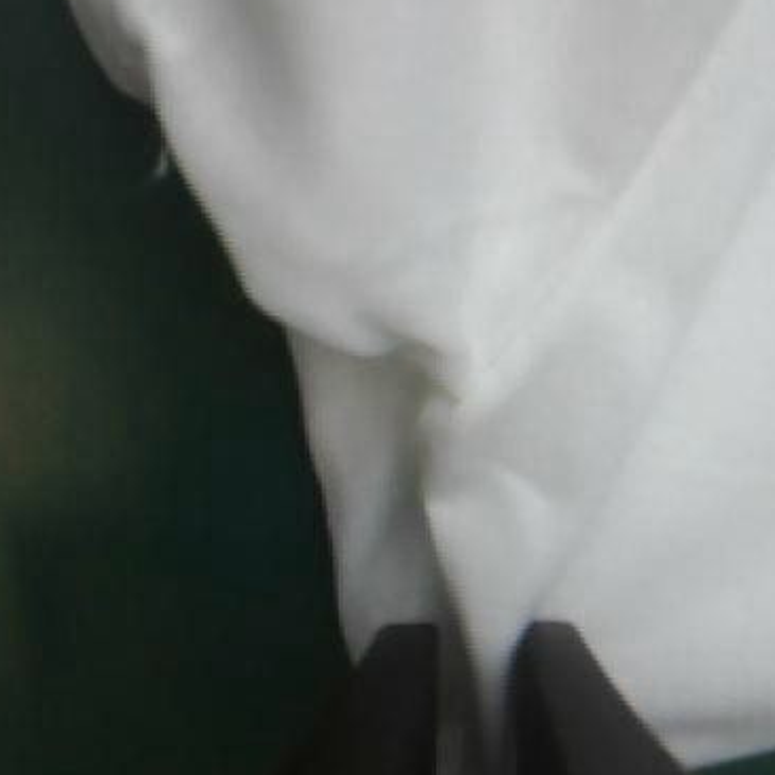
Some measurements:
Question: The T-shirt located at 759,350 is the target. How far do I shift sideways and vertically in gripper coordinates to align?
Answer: Right: 1.1 in / up: 1.5 in

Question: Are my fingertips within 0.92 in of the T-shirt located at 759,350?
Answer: No

